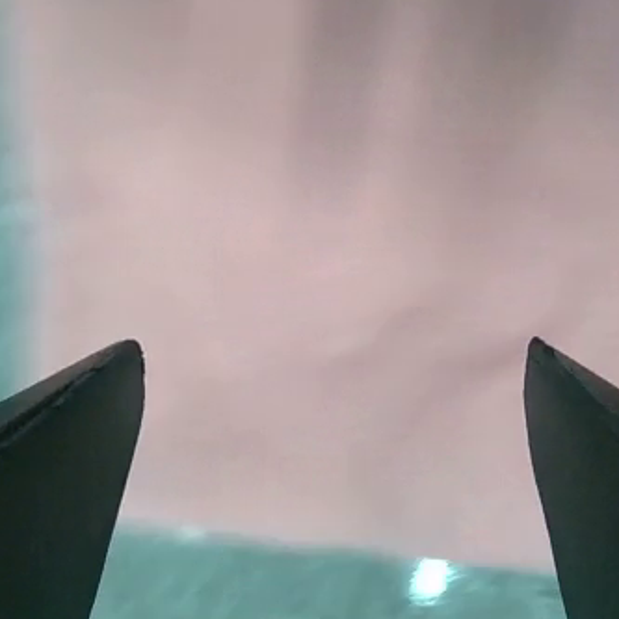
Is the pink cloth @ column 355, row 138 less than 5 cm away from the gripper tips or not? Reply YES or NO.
NO.

